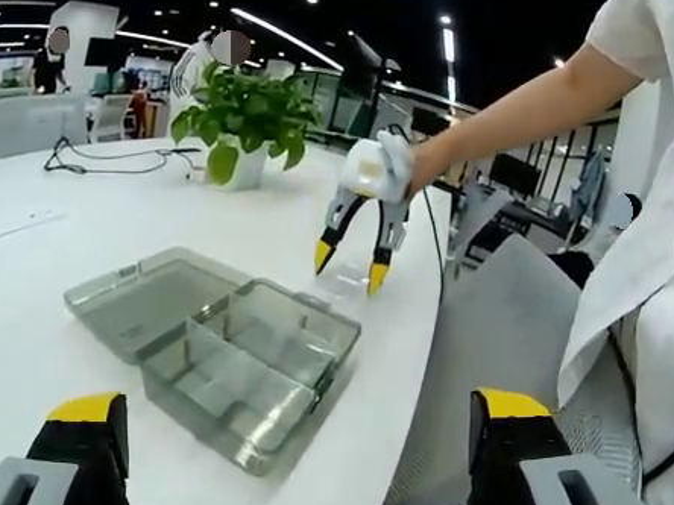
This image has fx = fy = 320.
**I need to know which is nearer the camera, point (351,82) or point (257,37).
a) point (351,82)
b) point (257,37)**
a

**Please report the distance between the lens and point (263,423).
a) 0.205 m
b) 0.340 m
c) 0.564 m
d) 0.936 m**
a

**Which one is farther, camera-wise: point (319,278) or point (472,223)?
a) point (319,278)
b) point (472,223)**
b

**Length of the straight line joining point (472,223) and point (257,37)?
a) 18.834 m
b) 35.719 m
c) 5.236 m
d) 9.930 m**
c

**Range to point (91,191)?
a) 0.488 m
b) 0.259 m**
a

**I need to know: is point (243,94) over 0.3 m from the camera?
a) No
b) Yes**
b

